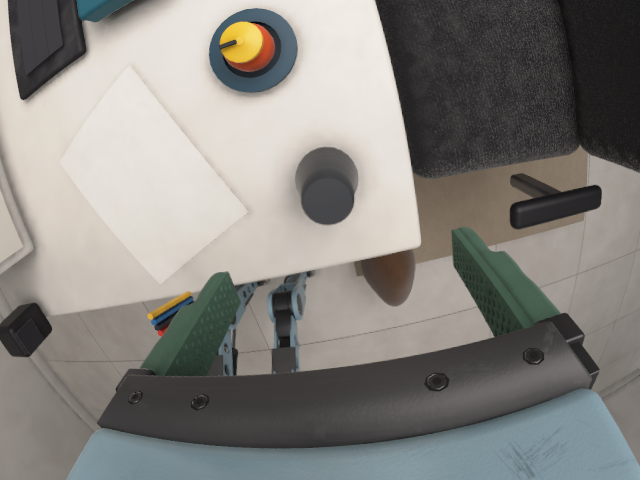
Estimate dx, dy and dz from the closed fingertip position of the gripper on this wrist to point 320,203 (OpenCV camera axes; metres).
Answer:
(-0.009, -0.052, 0.170)

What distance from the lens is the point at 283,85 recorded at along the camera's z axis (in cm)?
37.0

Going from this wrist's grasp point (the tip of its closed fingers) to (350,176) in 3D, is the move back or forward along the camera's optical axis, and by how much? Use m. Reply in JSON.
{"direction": "forward", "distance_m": 0.200}

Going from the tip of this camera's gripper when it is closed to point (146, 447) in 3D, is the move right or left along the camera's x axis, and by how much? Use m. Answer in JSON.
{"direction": "left", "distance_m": 0.045}

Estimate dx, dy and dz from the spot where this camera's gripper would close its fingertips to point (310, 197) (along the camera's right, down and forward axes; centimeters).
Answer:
(-1.9, -5.7, 16.8)

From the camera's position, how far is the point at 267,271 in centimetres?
48.3

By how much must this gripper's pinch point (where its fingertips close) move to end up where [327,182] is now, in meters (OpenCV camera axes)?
(-0.002, -0.072, 0.161)

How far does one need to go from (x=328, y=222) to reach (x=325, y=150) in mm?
108

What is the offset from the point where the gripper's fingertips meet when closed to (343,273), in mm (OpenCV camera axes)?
(94, 133, 1232)

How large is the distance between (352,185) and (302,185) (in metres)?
0.06

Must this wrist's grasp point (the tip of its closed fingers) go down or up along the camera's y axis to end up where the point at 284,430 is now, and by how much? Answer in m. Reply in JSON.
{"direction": "down", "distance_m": 0.021}

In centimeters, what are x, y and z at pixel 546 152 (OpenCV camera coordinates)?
(57.3, -22.1, 63.5)

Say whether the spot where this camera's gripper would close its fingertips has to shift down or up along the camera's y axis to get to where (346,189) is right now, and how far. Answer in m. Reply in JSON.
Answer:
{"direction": "up", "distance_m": 0.065}

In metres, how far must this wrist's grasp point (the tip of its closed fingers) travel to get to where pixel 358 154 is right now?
0.29

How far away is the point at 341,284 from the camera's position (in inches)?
55.44

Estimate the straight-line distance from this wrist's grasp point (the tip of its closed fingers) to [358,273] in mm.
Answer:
1234

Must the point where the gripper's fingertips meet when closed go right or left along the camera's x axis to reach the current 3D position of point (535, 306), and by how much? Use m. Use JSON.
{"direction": "right", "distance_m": 0.054}

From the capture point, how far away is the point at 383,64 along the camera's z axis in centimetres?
35.6

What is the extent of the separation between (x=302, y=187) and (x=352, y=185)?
0.06 metres

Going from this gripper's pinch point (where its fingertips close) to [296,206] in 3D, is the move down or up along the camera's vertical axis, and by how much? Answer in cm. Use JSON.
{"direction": "up", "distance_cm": 6.1}
